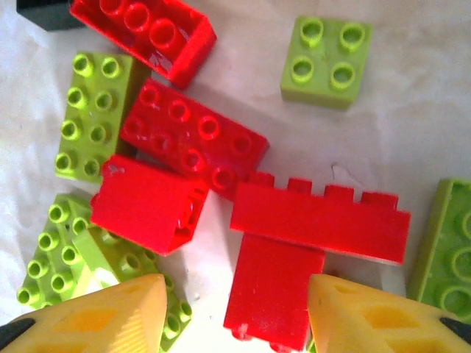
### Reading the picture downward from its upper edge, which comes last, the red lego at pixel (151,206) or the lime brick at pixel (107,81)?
the red lego

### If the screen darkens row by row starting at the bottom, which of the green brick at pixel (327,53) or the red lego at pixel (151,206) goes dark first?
the red lego

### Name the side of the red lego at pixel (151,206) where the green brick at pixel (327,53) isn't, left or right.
left

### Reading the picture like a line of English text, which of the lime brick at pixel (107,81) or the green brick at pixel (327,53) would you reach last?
the green brick

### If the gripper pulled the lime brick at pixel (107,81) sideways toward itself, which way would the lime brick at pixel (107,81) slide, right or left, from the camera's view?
right

